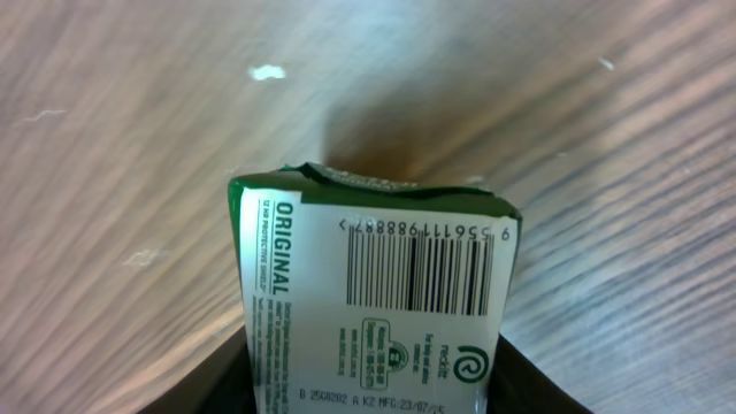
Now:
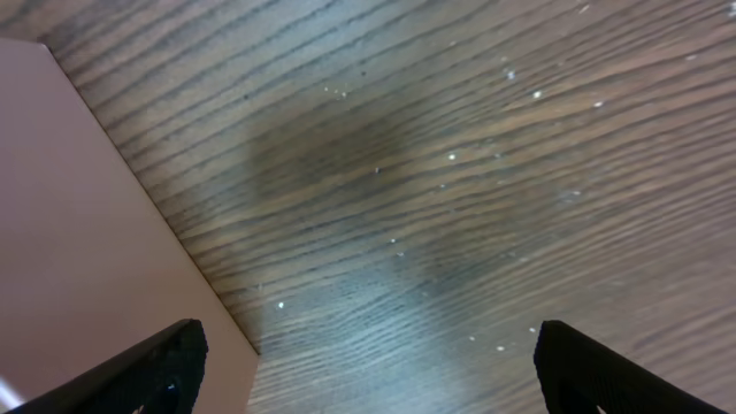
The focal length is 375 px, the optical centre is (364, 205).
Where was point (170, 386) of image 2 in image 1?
on the gripper
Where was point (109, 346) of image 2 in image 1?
out of view
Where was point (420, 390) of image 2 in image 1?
out of view
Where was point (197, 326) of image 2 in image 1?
on the gripper
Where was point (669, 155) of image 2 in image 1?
[649, 213]
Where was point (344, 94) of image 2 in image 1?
[146, 259]
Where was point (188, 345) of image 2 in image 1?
on the gripper
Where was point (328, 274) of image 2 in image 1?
out of view
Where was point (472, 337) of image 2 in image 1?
out of view
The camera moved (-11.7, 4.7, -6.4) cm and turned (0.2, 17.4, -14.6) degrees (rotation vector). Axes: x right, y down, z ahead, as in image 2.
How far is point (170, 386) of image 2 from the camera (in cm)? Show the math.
Same point in image 1: it moves with the camera, so can't triangulate
Depth by eye ≈ 8.2 cm
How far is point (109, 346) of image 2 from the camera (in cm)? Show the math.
Same point in image 1: out of view, so can't triangulate
Depth by eye ≈ 12.8 cm
